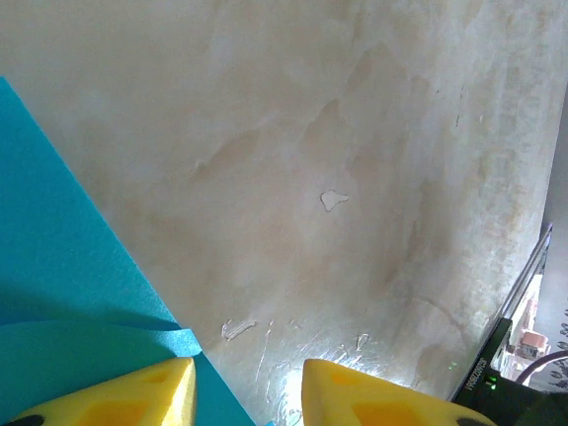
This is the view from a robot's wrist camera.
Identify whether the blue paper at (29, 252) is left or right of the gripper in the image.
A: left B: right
A
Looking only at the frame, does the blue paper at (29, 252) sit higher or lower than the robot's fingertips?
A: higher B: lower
A
